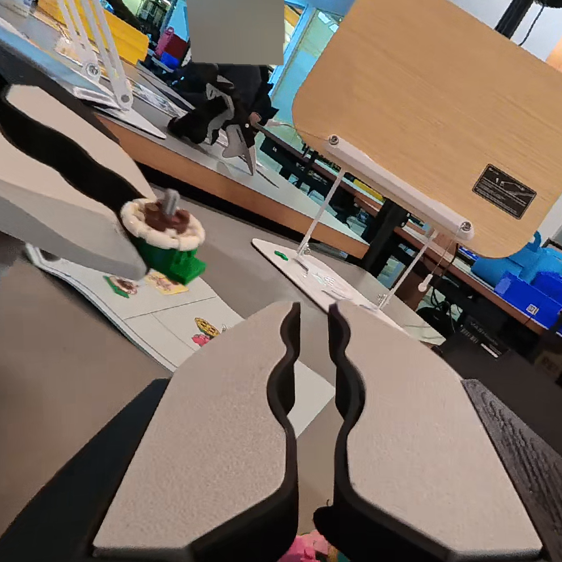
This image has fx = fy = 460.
farther of point (263, 294) and point (281, 384): Point (263, 294)
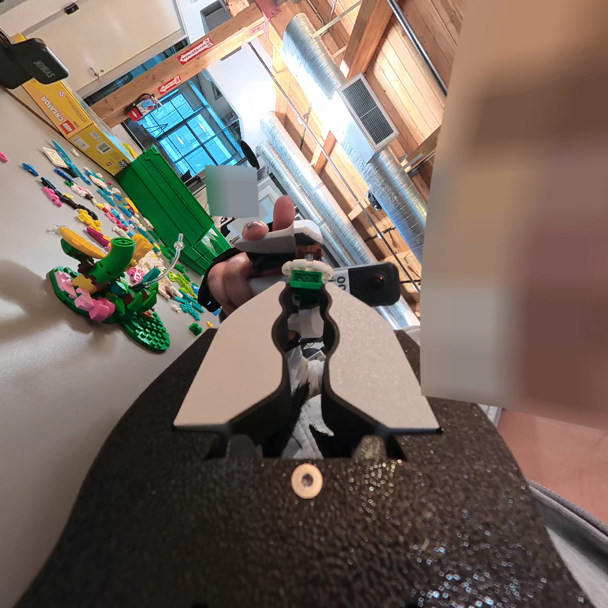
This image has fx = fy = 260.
farther of point (129, 45) and point (96, 8): Point (129, 45)
